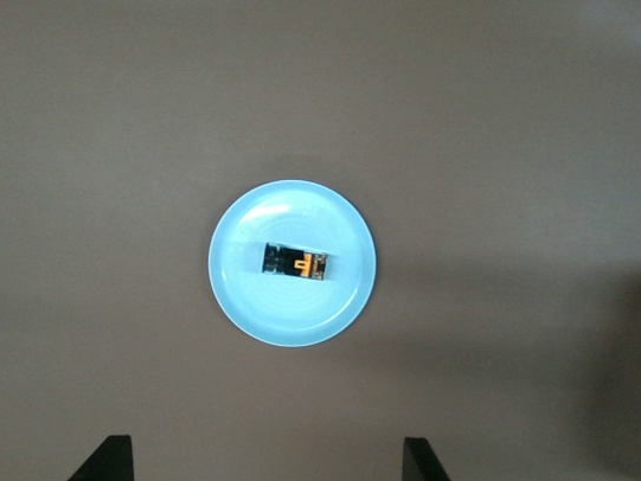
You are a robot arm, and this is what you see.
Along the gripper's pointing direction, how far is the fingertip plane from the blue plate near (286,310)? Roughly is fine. 37cm.
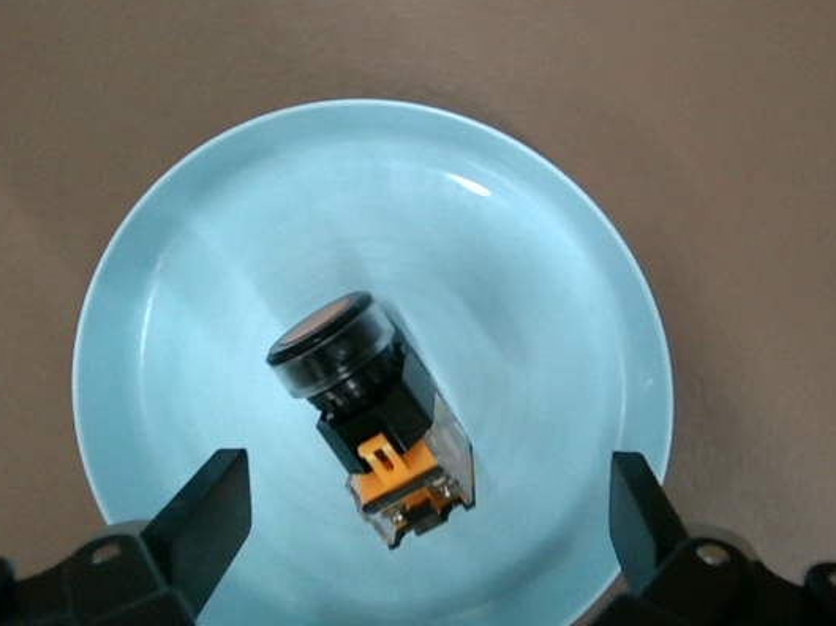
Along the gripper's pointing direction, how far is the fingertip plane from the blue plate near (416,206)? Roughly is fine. 4cm.
